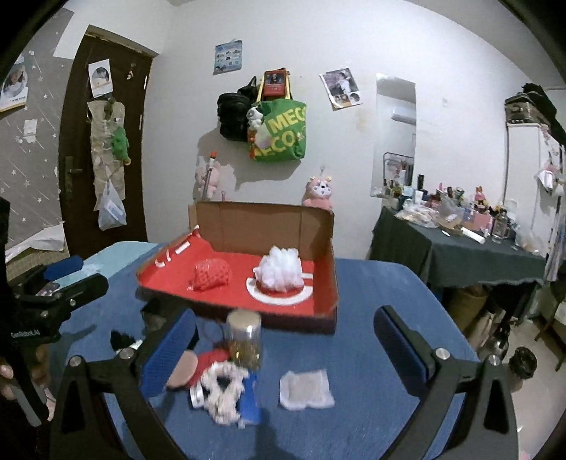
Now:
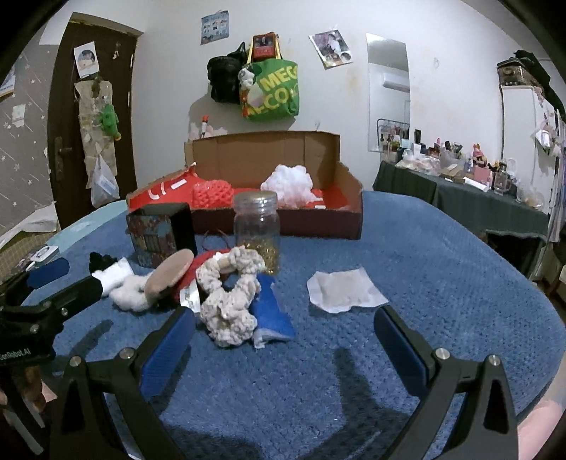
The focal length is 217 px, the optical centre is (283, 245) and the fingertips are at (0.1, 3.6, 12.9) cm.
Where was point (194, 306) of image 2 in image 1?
[199, 400]
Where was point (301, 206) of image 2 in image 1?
[290, 289]
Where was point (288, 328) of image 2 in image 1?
[260, 418]
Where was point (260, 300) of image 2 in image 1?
[244, 396]
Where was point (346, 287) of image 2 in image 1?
[307, 388]
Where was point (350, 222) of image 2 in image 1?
[325, 324]
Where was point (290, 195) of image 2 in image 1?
[281, 282]
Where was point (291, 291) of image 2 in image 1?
[267, 385]
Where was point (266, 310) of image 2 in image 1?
[247, 405]
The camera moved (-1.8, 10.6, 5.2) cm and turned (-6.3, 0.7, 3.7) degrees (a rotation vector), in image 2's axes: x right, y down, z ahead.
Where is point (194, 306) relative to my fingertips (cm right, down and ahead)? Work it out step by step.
In image 1: (199, 400)
Lens distortion: too large to triangulate
Depth by eye ≈ 13.0 cm
Right of the camera ≈ -5.9 cm
Down from the camera ≈ 4.0 cm
From the fingertips = (right, down, depth) - fingertips = (-5.9, 4.0, 13.0) - (0.1, 3.6, 12.9) = (-6.0, 0.4, 0.1) cm
If I closed now, would that point be between the fingertips? no
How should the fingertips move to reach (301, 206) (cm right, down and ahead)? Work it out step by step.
In image 1: (290, 289)
Lens distortion: small
With the camera's turn undone = (290, 289) rotated by (6.3, -0.7, -3.7) degrees = (289, 264)
Disparity in y = 264 - 206 = 58 px
Pixels from centre = 264 - 245 = 19 px
Depth = (focal length · move down - pixels from centre · move ahead) / disparity = (217 · 10.6 - 19 · 5.2) / 58 = (2300.2 - 98.8) / 58 = 2201.4 / 58 = 38.0 cm
Right of the camera ≈ 3.2 cm
Down from the camera ≈ -7.0 cm
From the fingertips = (right, down, depth) - fingertips = (3.2, -7.0, 38.0) - (0.1, 3.6, 12.9) = (3.1, -10.6, 25.1) cm
If I closed now, would that point be between the fingertips? no
